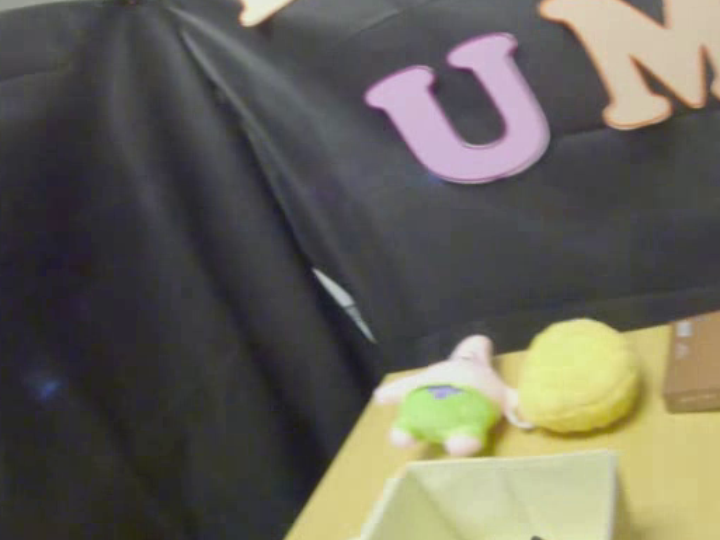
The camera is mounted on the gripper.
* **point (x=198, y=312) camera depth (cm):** 79
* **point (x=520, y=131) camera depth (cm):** 83
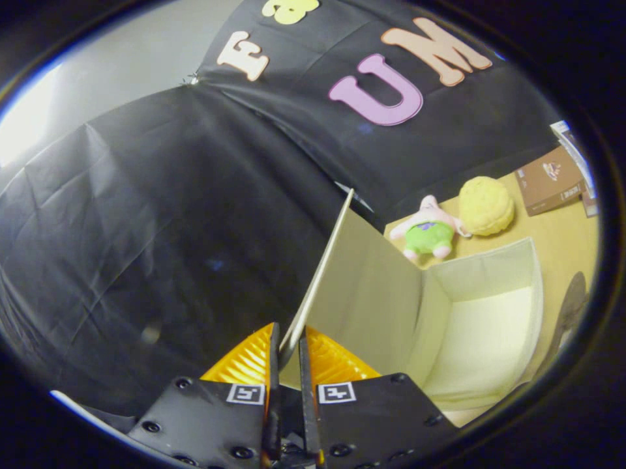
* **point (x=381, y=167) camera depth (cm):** 90
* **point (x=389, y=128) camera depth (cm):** 75
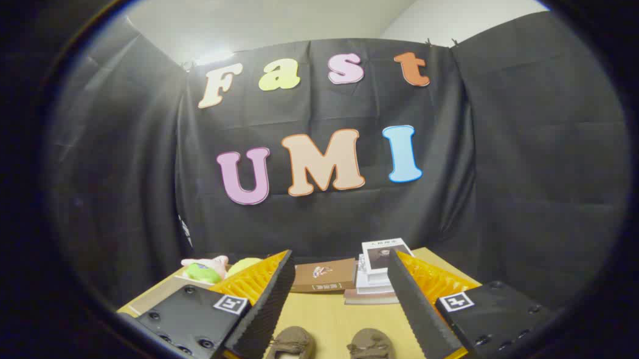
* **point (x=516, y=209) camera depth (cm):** 59
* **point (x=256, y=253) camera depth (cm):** 104
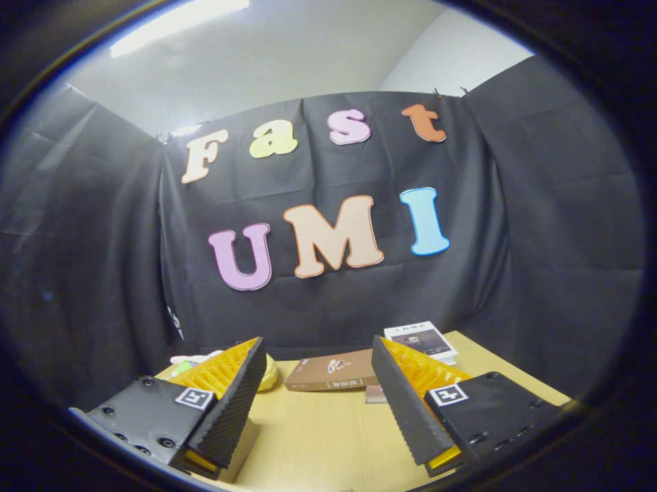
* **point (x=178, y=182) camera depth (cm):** 108
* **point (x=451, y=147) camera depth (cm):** 92
